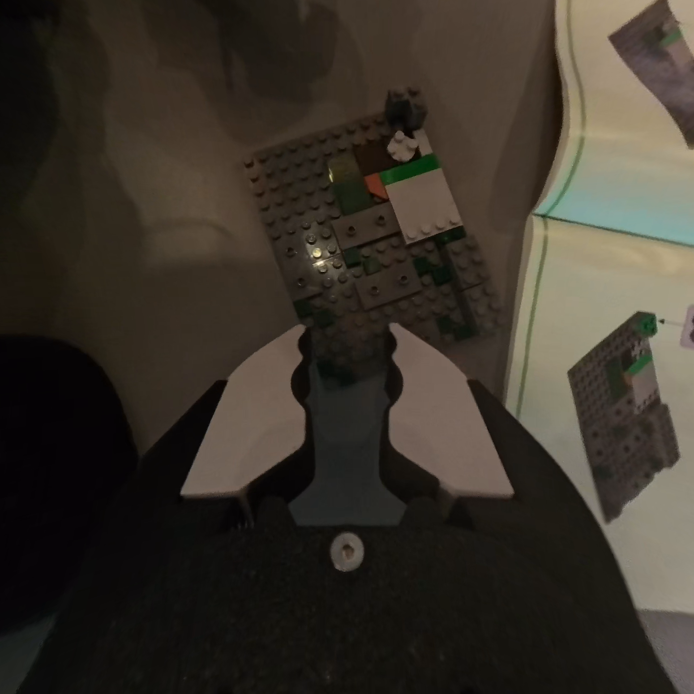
What is the depth value of the point at (552, 21)?
Looks like 0.165 metres.
Find the depth of the point at (460, 354).
Approximately 0.155 metres.
Depth estimate for the point at (435, 164), please.
Estimated at 0.153 metres.
Say the depth of the point at (556, 392).
0.155 metres or so.
So how far away from us is the point at (146, 233) in this picture?
I'd estimate 0.147 metres.
